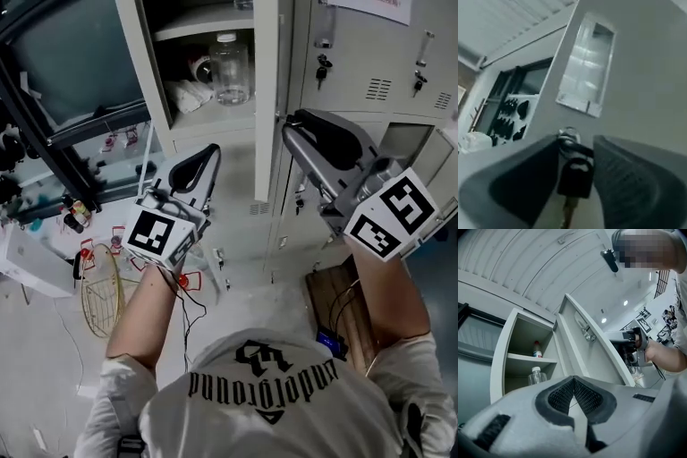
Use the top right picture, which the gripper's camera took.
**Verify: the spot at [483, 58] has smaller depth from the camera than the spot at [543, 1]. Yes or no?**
No

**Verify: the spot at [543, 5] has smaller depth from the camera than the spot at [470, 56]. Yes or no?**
Yes

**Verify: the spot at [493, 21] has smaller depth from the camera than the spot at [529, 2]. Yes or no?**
No

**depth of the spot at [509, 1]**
1.66m

